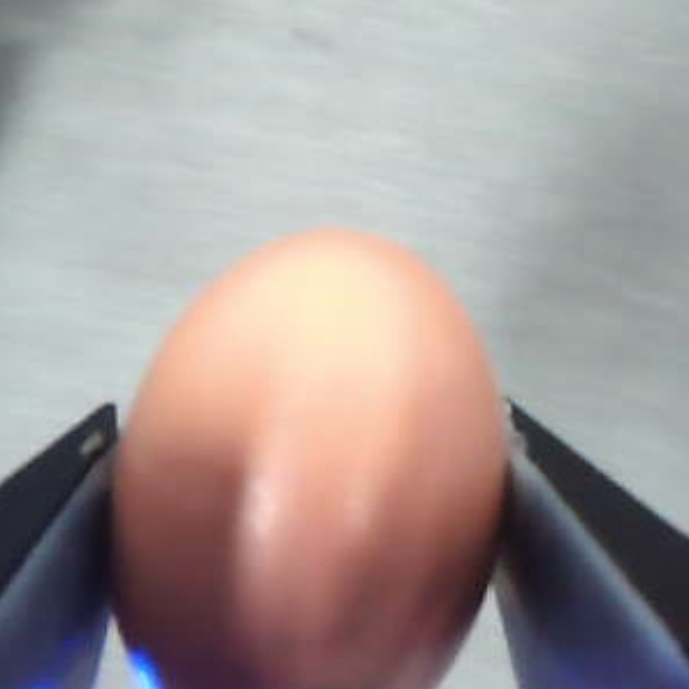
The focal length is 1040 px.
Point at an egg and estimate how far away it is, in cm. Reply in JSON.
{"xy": [312, 469], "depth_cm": 9.6}
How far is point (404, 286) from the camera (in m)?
0.113
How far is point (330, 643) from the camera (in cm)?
9.1
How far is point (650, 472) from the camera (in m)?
0.261
